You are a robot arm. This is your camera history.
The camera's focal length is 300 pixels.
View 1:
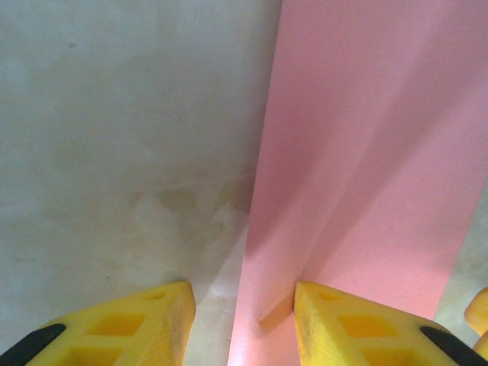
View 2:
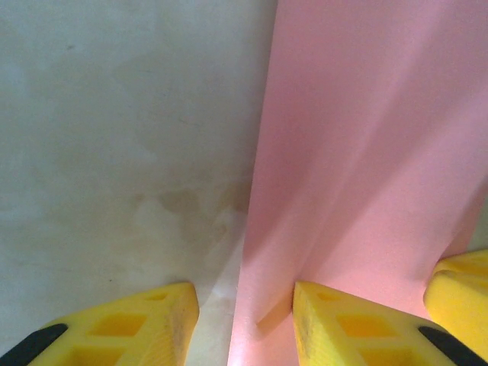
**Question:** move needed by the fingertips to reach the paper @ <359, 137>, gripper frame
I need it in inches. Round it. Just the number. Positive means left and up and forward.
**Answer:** [-1, 2, 1]

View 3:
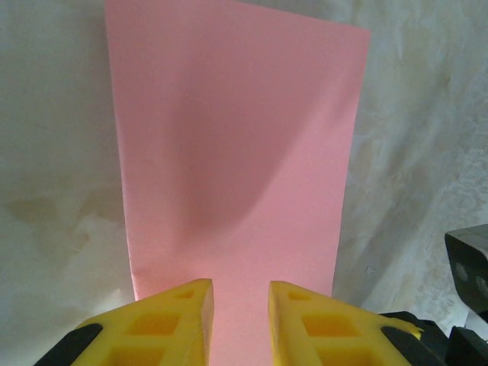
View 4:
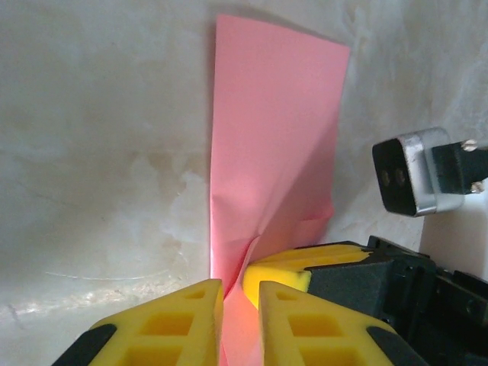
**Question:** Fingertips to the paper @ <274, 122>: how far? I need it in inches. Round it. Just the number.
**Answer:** 4

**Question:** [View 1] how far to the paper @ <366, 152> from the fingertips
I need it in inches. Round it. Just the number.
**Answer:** 2

